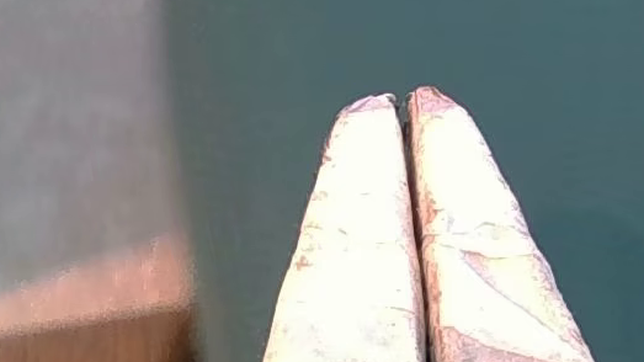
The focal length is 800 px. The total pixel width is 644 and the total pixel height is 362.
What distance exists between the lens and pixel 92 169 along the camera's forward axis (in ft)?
3.016

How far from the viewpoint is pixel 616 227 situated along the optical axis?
0.709 feet

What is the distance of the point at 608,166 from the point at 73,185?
0.765m

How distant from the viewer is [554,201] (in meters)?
0.218

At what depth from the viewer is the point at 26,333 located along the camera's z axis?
79.4 cm

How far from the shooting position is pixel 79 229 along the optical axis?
871 mm

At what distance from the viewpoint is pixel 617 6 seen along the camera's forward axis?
0.266 metres

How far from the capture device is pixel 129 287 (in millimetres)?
845

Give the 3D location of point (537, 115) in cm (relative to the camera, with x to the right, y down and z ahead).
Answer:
(6.3, -1.9, 23.4)

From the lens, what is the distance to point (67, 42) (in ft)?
3.339

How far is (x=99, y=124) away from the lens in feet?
3.135

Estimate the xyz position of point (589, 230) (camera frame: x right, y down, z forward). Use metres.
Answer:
(0.072, 0.013, 0.215)

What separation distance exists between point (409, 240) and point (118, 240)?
0.808 metres

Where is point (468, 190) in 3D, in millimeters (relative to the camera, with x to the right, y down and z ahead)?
(19, 1, 107)
